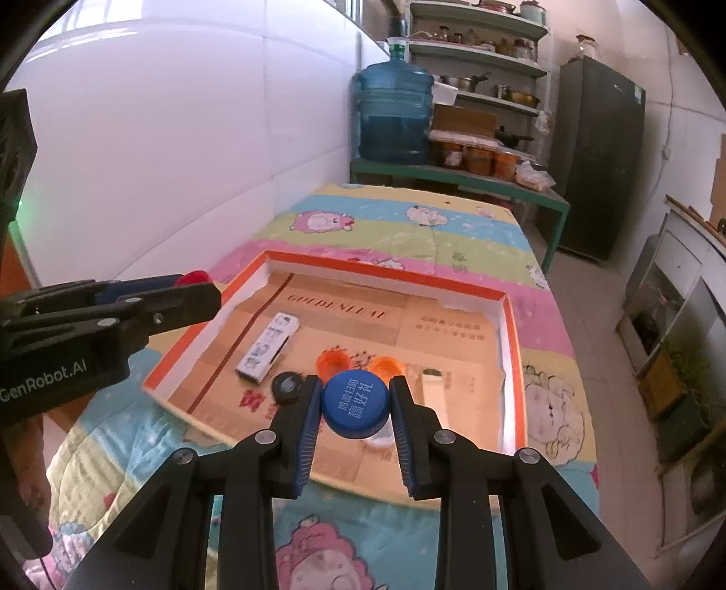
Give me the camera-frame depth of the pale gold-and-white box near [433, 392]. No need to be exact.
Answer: The pale gold-and-white box near [433, 392] sits 203 mm from the camera.
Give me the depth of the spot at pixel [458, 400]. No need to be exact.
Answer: The spot at pixel [458, 400] sits 214 mm from the camera.
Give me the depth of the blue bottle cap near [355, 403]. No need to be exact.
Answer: The blue bottle cap near [355, 403] sits 109 mm from the camera.
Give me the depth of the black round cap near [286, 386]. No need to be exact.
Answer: The black round cap near [286, 386] sits 213 mm from the camera.
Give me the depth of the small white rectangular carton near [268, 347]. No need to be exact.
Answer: The small white rectangular carton near [268, 347] sits 242 mm from the camera.
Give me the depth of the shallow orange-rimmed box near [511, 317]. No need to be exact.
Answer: The shallow orange-rimmed box near [511, 317] sits 249 mm from the camera.
